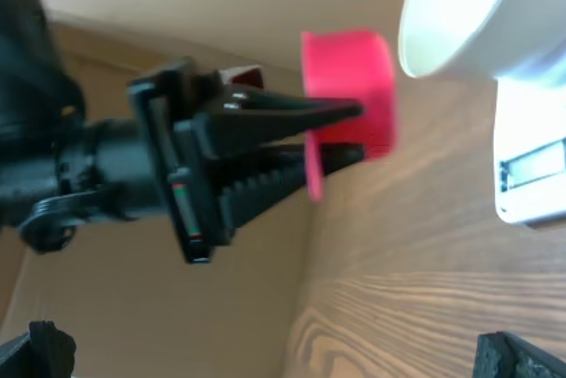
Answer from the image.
Right now, the pink scoop near [347, 57] is 7 inches from the gripper tips.
